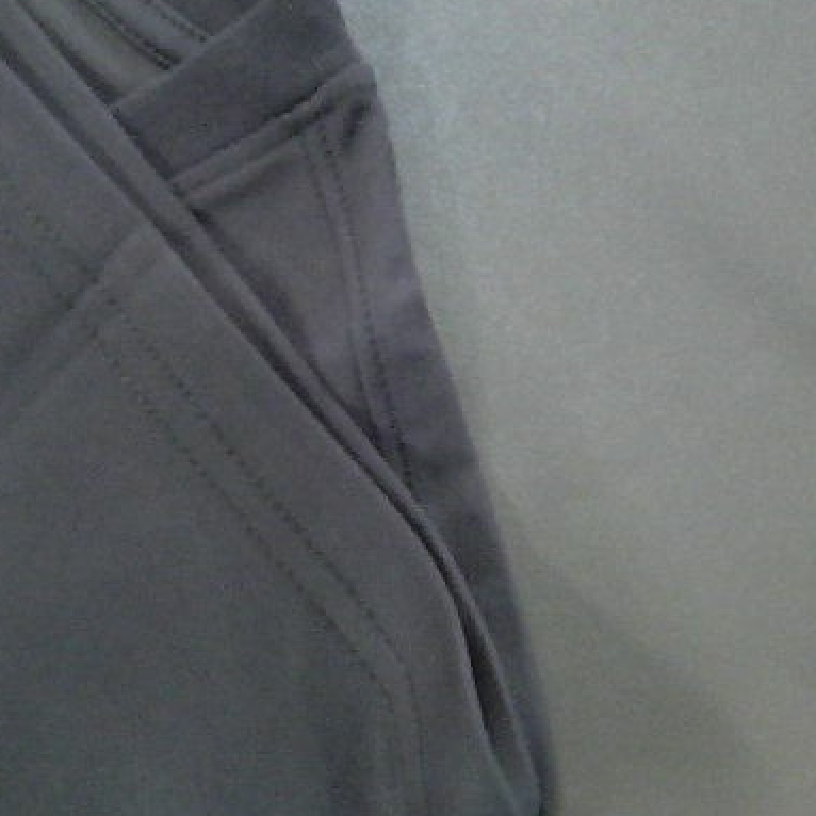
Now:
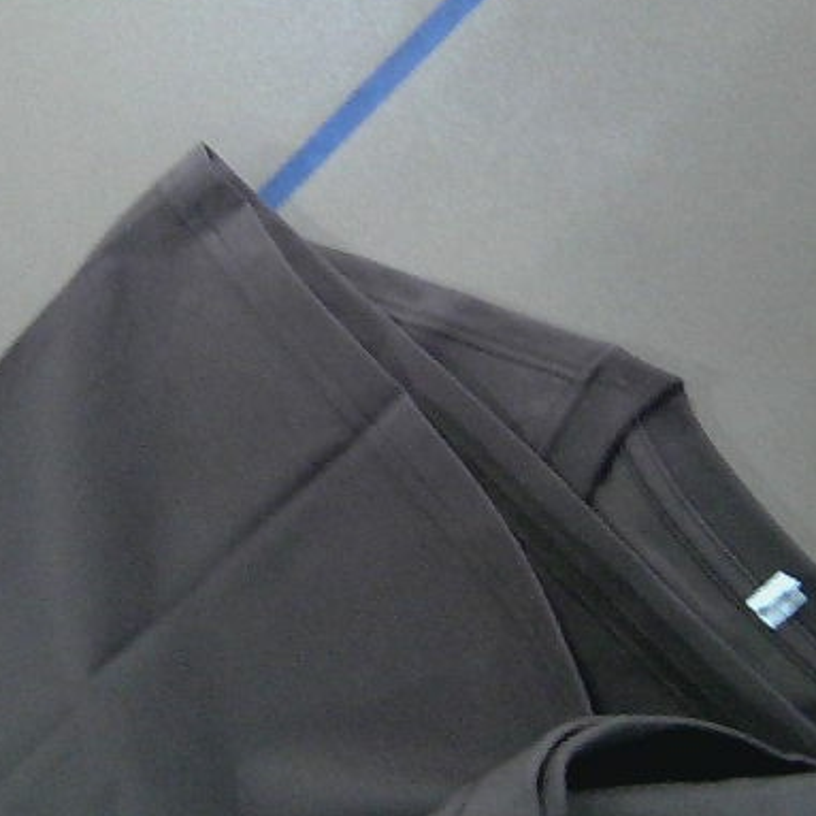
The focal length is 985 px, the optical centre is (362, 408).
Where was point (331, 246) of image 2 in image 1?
out of view
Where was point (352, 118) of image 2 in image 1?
out of view
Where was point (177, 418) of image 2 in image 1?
out of view
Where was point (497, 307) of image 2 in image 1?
out of view
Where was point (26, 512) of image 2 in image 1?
out of view
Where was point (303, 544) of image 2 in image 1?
out of view
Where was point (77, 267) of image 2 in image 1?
out of view
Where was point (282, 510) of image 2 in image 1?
out of view
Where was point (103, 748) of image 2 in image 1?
out of view
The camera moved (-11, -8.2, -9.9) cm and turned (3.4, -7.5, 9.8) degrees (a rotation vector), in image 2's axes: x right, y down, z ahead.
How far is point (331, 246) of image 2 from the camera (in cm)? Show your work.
Match in image 1: out of view, so can't triangulate
Depth ≈ 32.1 cm
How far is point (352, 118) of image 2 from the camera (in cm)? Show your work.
Match in image 1: out of view, so can't triangulate
Depth ≈ 32.6 cm
